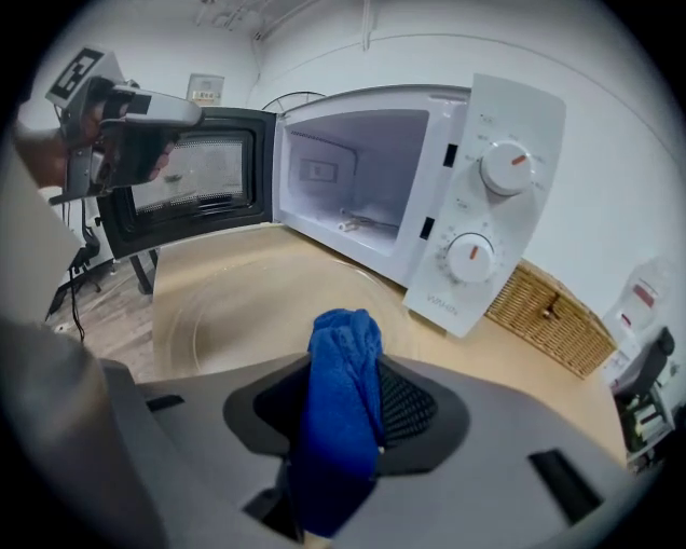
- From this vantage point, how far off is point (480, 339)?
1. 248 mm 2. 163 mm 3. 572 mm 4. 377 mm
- 2. 163 mm
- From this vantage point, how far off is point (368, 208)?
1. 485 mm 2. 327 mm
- 1. 485 mm
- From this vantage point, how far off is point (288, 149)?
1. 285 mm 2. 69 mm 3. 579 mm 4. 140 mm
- 1. 285 mm
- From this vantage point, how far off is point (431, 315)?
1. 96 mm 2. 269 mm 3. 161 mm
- 3. 161 mm
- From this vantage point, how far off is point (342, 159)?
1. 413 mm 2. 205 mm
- 1. 413 mm
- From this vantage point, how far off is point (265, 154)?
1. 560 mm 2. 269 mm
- 2. 269 mm
